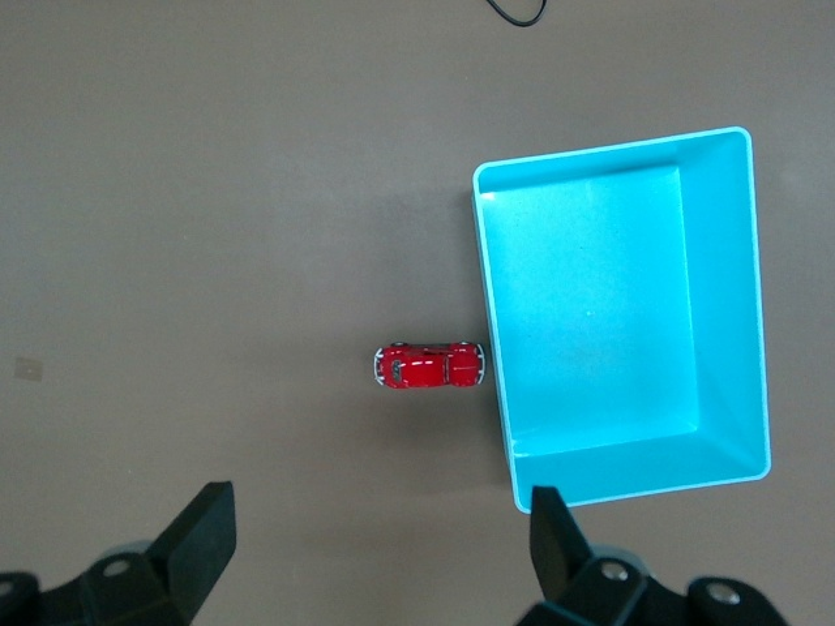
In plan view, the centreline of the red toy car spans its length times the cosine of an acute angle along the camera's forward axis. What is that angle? 89°
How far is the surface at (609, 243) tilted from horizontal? 1°
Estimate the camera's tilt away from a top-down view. 6°
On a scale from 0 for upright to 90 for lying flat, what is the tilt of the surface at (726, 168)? 5°
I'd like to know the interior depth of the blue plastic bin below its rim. 9.4 centimeters
